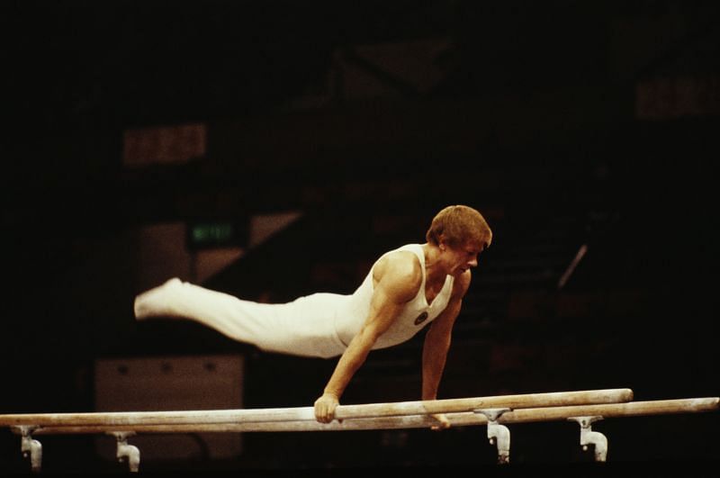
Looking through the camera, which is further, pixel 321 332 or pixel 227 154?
pixel 227 154

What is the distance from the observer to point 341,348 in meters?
7.36

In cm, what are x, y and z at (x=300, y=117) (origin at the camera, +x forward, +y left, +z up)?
(1573, 56, 114)

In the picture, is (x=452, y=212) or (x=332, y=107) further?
(x=332, y=107)

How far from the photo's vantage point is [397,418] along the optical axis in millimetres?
6496

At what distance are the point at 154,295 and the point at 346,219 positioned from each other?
875 centimetres

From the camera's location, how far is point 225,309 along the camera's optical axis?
7.67 meters

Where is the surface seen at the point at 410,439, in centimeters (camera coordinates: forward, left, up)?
(1123, -34, -134)

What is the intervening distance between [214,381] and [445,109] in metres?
4.26

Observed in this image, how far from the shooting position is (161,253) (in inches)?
702

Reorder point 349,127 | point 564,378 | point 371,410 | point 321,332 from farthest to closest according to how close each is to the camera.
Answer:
point 349,127
point 564,378
point 321,332
point 371,410

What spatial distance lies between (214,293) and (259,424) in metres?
1.38

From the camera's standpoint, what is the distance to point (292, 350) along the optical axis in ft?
24.7

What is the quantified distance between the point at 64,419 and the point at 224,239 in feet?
35.6

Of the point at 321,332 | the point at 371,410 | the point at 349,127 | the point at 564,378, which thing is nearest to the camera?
the point at 371,410

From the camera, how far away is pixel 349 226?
16344 mm

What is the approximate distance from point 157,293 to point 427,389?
4.98 feet

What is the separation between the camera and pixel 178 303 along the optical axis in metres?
7.84

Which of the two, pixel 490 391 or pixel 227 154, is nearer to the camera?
pixel 490 391

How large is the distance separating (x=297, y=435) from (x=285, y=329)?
4.22m

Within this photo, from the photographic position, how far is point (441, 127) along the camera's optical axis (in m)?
15.0

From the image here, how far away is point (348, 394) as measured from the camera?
11.7 meters

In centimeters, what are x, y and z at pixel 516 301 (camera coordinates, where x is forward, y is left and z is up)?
(1267, -118, -47)
